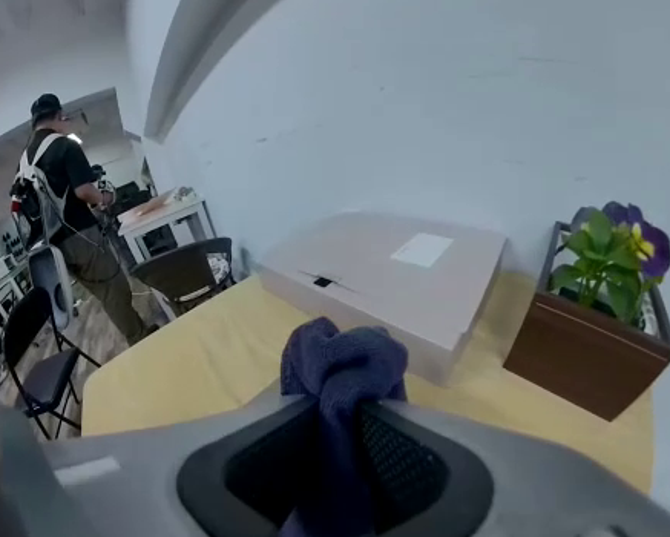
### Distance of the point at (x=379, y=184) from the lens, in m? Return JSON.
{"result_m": 0.443}

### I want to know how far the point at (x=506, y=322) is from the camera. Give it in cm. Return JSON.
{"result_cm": 23.5}

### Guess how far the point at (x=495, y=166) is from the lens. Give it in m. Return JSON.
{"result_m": 0.278}

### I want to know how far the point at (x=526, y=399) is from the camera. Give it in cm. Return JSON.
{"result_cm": 15.5}

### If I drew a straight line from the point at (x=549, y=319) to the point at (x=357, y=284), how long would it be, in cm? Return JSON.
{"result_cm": 18.2}

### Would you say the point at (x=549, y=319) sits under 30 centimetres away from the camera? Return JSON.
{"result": true}

